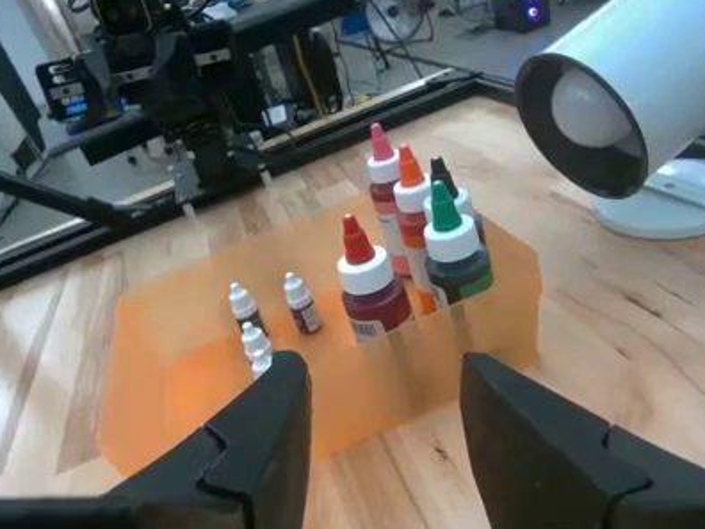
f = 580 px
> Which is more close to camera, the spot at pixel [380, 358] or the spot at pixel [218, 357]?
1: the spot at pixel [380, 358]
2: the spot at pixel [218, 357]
1
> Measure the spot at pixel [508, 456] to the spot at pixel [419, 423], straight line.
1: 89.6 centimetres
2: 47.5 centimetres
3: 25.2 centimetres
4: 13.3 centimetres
3
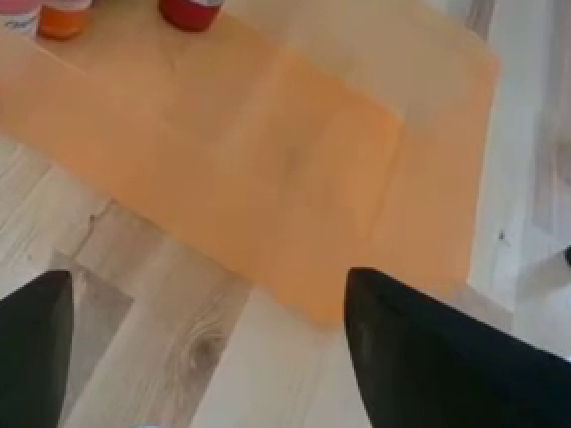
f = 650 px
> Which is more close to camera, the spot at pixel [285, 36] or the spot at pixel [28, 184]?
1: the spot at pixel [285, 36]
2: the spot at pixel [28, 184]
2
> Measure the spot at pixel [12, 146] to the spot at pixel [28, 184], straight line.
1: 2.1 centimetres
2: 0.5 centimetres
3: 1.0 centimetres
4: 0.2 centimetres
1
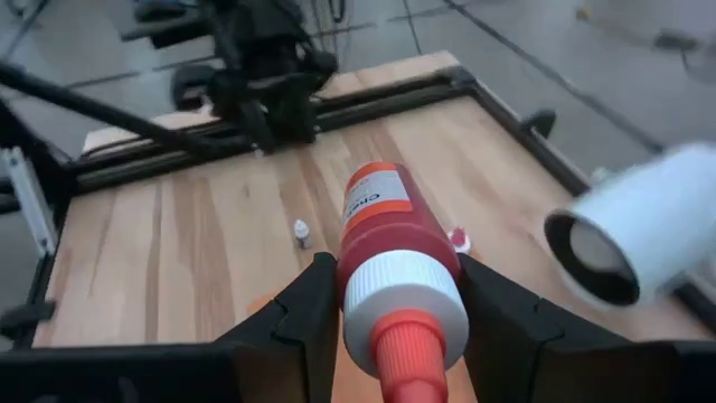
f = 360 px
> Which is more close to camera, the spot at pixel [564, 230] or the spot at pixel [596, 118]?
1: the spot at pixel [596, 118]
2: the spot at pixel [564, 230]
2
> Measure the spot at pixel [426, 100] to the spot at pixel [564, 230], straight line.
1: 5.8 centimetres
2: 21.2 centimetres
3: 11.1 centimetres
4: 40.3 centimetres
4
